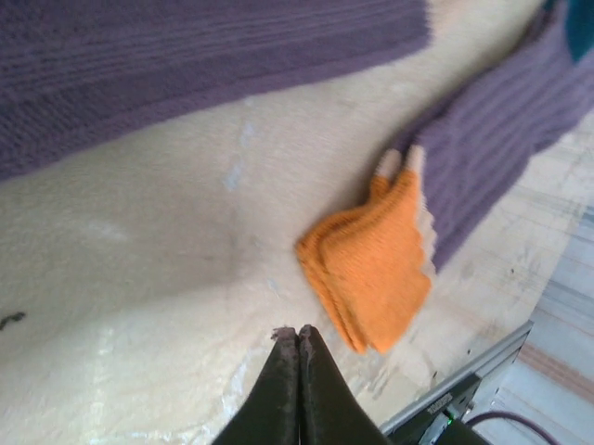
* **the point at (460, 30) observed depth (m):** 0.136
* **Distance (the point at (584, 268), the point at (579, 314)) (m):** 0.066
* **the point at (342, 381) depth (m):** 0.067
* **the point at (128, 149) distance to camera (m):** 0.077
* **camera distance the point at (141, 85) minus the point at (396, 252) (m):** -0.070
